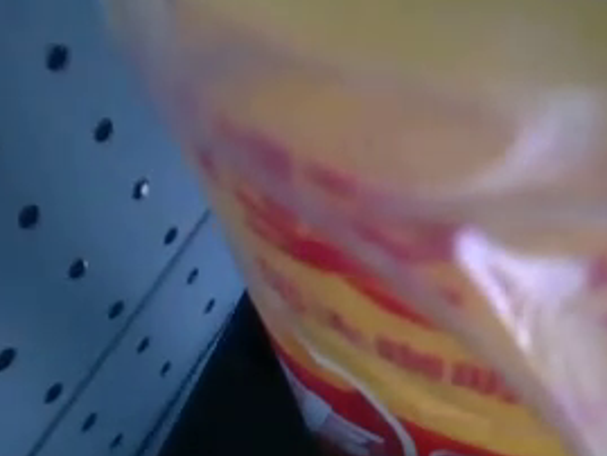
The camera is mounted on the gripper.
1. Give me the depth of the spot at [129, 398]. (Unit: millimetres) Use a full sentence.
The camera is separated from the spot at [129, 398] by 227 millimetres.
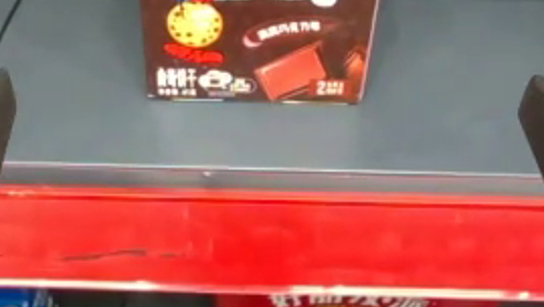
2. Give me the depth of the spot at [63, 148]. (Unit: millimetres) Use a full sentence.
The camera is separated from the spot at [63, 148] by 261 millimetres.
